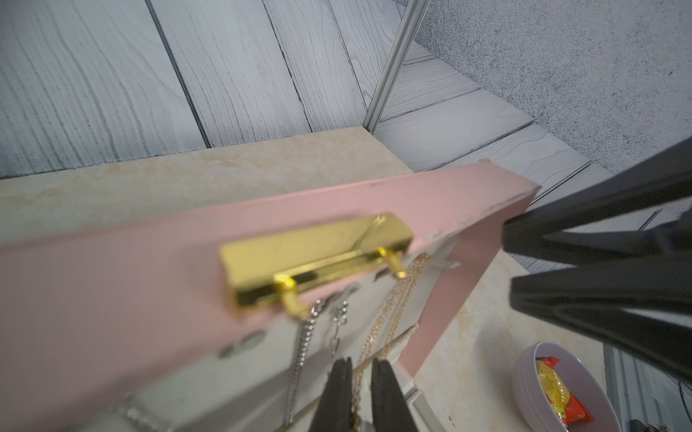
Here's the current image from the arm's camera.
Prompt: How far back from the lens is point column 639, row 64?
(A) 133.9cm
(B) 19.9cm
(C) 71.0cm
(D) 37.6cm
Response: D

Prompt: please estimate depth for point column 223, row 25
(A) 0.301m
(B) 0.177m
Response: A

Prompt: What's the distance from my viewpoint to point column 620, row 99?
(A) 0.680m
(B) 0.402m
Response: B

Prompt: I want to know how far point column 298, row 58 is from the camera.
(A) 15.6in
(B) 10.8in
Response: A

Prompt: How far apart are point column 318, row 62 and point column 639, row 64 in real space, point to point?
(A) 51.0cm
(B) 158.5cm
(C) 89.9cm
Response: A

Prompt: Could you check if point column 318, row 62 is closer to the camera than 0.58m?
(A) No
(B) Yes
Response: B

